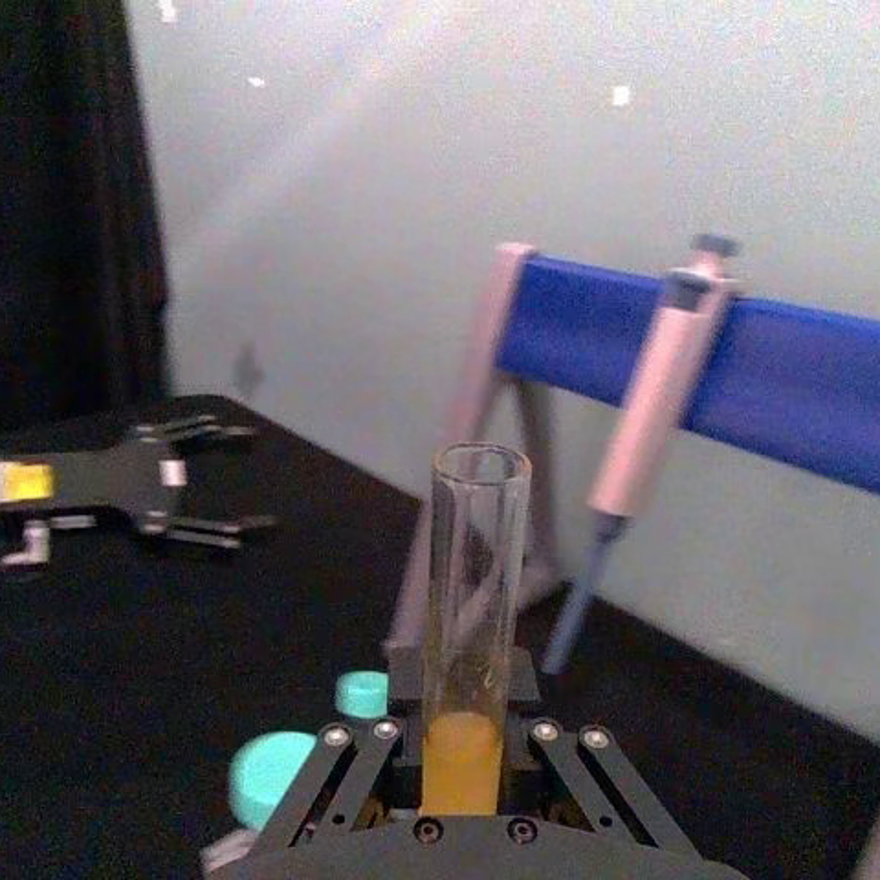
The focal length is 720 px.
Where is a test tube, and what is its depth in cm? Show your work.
Pixel: (470, 659)
Edge pixels: (427, 627), (512, 632)
Apparent size = √((512 − 427)² + (632 − 627)²) = 85 px
Physical size ≈ 1.5 cm
Depth = focal length × physical size ÷ apparent size = 720 × 1.5 ÷ 85 = 12.7 cm
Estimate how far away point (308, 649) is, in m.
0.493
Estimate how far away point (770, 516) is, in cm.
46.3
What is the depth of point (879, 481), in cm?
29.5
